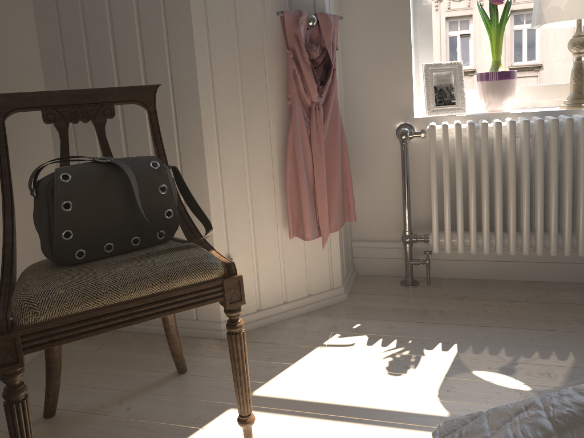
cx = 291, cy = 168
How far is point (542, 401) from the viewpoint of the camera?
65 cm

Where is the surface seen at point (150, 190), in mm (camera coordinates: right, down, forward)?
(-345, 53, 1225)

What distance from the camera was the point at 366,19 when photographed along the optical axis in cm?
210

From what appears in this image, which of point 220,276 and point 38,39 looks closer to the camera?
point 220,276

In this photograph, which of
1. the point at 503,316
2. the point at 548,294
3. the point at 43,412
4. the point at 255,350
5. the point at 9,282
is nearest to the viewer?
the point at 9,282

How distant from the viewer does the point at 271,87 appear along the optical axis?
1.78 metres

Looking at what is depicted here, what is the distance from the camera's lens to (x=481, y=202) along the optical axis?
2014 mm

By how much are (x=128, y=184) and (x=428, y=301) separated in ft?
4.19

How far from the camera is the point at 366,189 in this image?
7.27 feet

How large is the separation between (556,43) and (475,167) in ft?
2.35

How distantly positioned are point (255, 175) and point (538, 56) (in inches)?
53.3

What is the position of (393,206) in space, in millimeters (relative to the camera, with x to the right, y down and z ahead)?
(444, 168, 2195)

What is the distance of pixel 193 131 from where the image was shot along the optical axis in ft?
5.53

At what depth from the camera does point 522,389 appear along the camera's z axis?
1.36 metres

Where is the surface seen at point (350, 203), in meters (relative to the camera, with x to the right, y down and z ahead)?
(0.23, 0.14, 1.96)

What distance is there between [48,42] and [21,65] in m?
0.13

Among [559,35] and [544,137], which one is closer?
[544,137]

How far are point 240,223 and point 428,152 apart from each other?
0.87m

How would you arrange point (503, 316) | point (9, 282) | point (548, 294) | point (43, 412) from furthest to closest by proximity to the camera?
point (548, 294), point (503, 316), point (43, 412), point (9, 282)

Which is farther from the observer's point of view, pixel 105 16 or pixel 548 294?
pixel 548 294

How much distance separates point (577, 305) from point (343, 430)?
1.09 meters

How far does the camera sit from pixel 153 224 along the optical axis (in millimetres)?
1236

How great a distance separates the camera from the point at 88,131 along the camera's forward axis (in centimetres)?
180
